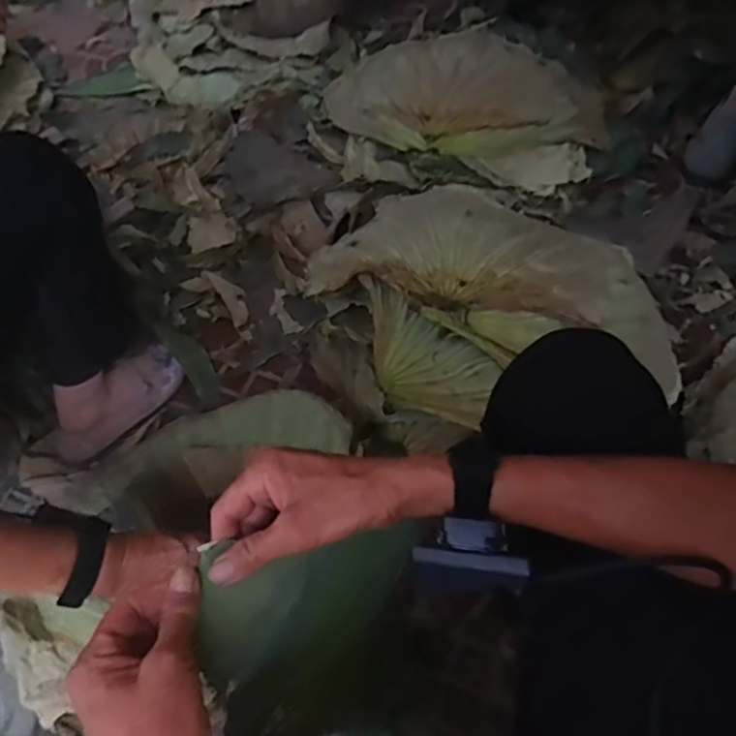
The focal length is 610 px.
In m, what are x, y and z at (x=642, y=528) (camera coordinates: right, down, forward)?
(0.151, 0.088, 0.338)

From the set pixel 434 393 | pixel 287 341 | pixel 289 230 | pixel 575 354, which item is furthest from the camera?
pixel 289 230

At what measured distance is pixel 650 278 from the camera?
1117mm

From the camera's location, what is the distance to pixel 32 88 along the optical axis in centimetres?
143.1

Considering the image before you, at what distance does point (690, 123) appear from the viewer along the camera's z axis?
1312mm

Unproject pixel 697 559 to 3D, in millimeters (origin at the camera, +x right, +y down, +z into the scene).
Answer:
(180, 104, 335)

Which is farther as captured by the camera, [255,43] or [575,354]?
[255,43]

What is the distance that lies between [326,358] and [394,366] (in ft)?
0.72

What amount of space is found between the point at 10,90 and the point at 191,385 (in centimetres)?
95.7

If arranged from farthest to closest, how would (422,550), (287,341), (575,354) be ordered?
1. (287,341)
2. (575,354)
3. (422,550)

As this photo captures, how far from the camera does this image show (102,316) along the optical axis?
744 mm

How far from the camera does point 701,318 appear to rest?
1045 mm

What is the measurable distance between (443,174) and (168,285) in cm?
57.1

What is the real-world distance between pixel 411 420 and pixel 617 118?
2.838 feet

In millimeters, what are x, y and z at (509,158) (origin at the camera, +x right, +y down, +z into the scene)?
(273, -404, 1183)

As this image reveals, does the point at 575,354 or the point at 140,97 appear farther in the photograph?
the point at 140,97

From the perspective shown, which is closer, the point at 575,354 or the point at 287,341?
the point at 575,354

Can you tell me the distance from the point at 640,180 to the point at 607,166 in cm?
10.7

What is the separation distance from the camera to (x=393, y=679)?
0.73 m

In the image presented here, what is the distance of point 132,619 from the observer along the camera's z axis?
360 millimetres

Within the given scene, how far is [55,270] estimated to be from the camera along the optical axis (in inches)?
26.83

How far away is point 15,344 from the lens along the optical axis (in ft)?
2.91

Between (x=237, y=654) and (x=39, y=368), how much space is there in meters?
0.67
